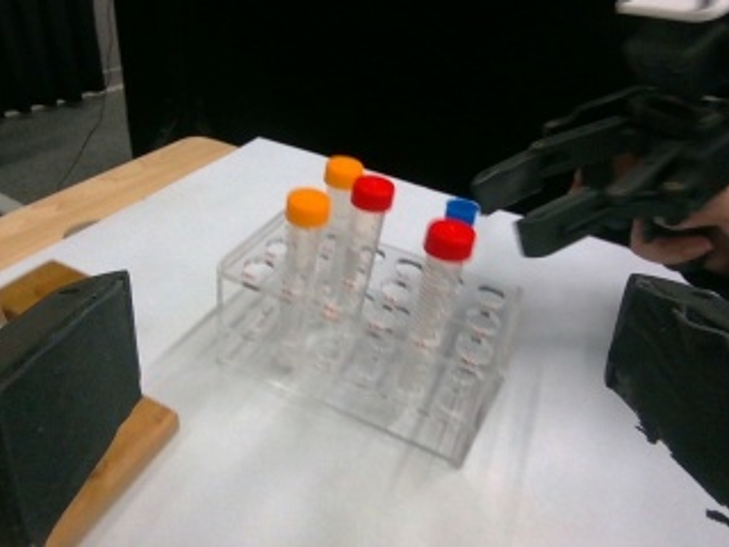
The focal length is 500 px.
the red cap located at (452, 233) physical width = 20 mm
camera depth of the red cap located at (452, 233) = 209 mm
